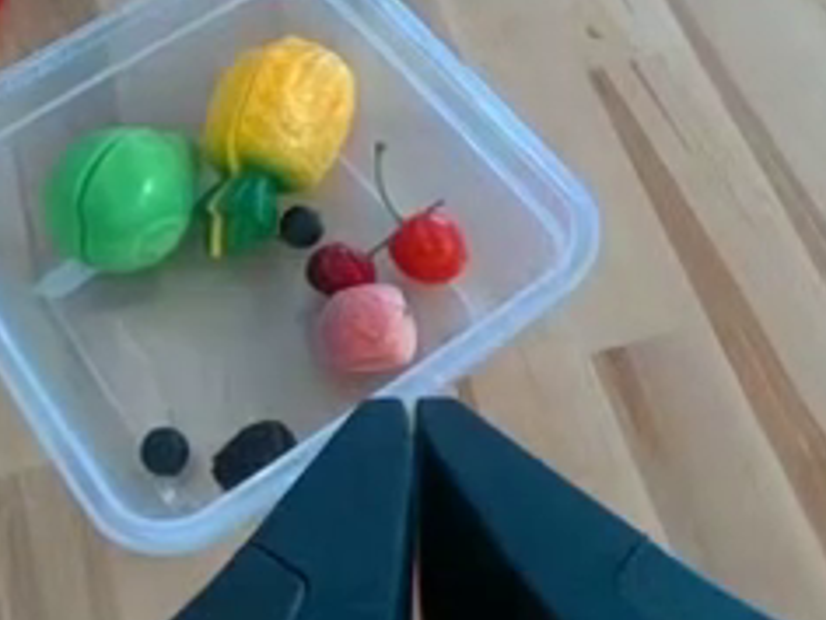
[request] If a pan meant to centre the yellow fruit near (278, 120) went the right way but far too far, which edge of the view would the yellow fruit near (278, 120) drift toward, right or left?
[reply] Right
[request] If the yellow fruit near (278, 120) were slid straight up to the top edge of the photo, would it still be in the left half?
[reply] Yes
